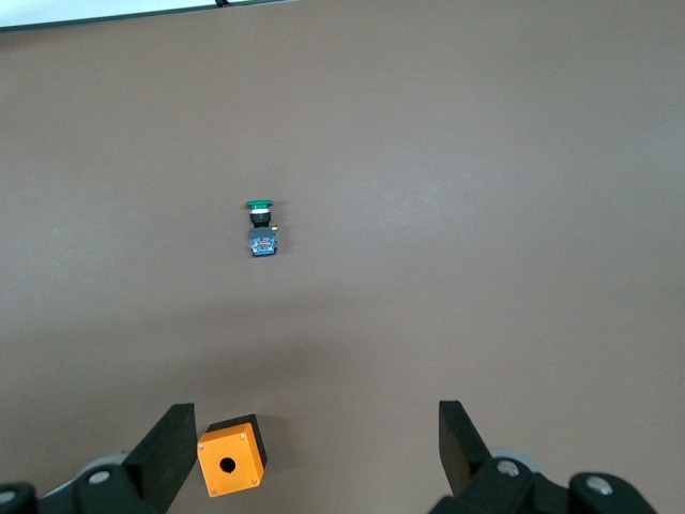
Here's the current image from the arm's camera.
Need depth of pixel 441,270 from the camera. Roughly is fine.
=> Around 62 cm.
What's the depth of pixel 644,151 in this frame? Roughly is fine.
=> Around 61 cm.
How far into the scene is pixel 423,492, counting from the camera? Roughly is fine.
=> Around 64 cm.
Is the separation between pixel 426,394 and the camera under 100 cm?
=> Yes.
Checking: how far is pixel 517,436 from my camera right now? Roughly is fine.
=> Around 63 cm.
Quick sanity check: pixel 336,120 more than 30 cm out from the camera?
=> Yes.
